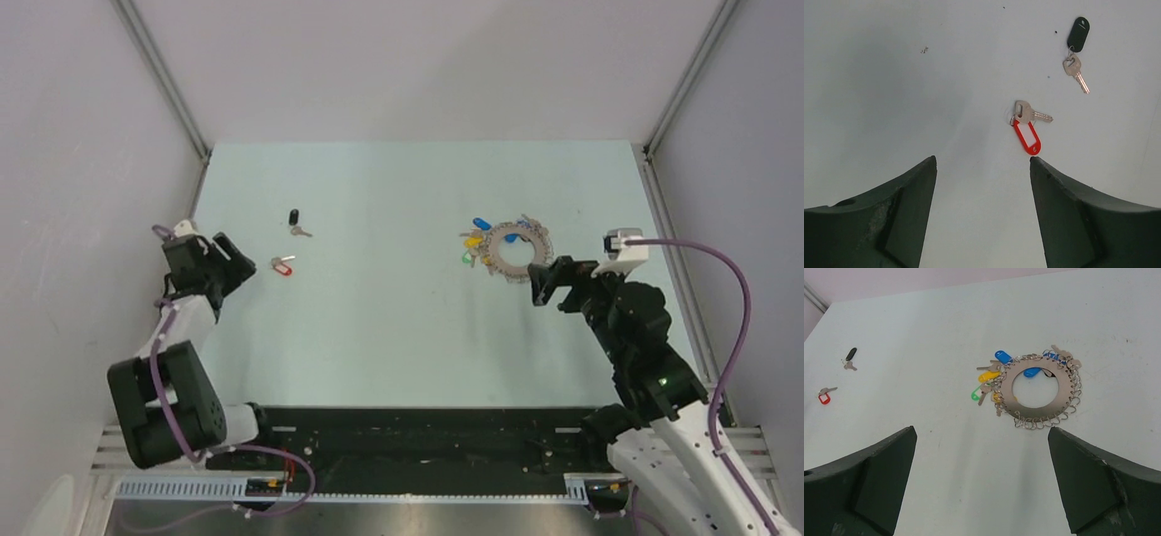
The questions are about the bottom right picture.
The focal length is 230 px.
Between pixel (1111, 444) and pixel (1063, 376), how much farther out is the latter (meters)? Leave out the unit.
0.074
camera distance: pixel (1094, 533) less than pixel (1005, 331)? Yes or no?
Yes.
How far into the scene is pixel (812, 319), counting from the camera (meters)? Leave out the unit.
0.830
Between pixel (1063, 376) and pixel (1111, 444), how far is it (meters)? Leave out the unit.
0.142
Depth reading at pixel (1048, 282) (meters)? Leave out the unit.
0.565
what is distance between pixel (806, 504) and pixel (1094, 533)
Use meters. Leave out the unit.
0.098
